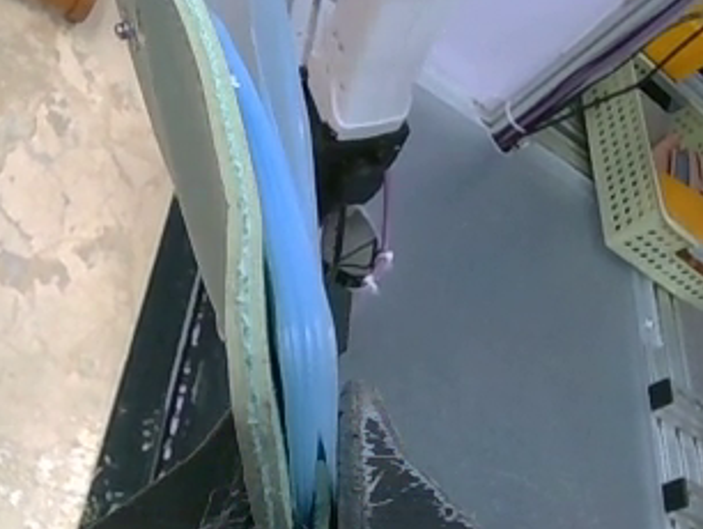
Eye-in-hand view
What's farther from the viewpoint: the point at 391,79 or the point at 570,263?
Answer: The point at 570,263.
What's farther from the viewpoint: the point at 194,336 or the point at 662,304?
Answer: The point at 662,304.
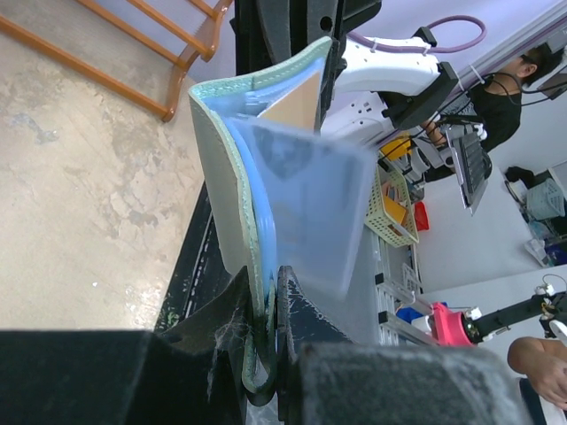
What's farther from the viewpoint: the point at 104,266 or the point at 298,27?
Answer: The point at 104,266.
